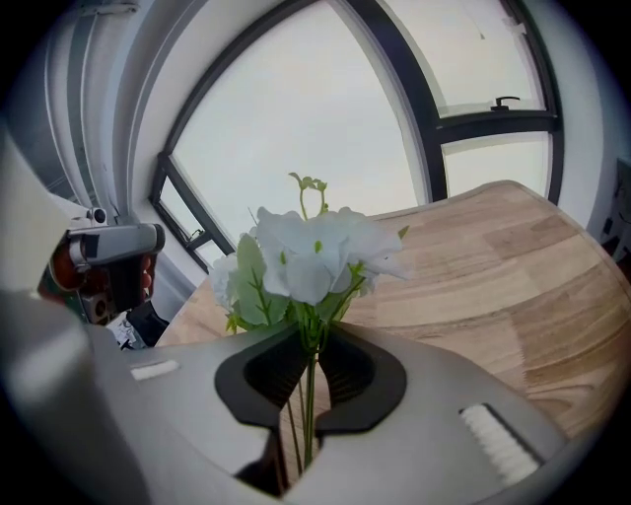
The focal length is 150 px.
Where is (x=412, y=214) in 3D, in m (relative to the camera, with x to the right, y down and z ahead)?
(0.258, -0.085, 0.353)

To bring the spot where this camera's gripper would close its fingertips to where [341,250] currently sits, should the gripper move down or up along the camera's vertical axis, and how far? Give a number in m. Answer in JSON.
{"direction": "up", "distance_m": 0.051}

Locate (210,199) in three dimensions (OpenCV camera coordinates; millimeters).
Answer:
(-906, -398, 1091)

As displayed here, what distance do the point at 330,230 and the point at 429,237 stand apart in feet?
0.939

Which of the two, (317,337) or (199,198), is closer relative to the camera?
(317,337)

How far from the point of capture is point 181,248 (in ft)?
5.200

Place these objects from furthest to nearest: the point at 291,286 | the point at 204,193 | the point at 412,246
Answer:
the point at 204,193, the point at 412,246, the point at 291,286

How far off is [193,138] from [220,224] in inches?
29.73

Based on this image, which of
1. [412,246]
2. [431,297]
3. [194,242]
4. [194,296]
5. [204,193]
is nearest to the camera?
[431,297]

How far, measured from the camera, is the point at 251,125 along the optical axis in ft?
2.143

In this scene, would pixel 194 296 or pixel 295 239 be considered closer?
pixel 295 239

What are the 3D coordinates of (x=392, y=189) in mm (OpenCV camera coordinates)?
(397, -291, 693)

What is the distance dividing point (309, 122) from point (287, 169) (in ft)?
0.891

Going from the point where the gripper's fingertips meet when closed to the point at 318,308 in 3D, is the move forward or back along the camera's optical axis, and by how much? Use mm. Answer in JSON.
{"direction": "back", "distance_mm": 19}

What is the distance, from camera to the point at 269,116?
608 millimetres

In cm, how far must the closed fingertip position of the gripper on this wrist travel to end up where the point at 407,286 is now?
18.9

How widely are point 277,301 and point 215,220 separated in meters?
1.461

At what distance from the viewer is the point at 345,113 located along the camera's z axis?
1.752 feet

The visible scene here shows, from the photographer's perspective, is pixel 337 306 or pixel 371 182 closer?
pixel 337 306

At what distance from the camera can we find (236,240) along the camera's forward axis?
4.324 ft

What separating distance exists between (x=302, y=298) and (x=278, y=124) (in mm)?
871

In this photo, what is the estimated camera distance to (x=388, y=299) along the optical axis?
21.4 centimetres

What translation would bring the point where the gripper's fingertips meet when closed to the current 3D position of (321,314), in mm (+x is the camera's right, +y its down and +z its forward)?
(11, -11, -19)

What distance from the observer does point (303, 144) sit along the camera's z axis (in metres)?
0.670

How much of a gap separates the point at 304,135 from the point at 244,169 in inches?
17.72

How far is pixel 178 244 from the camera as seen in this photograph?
1556 mm

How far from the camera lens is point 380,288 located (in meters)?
0.238
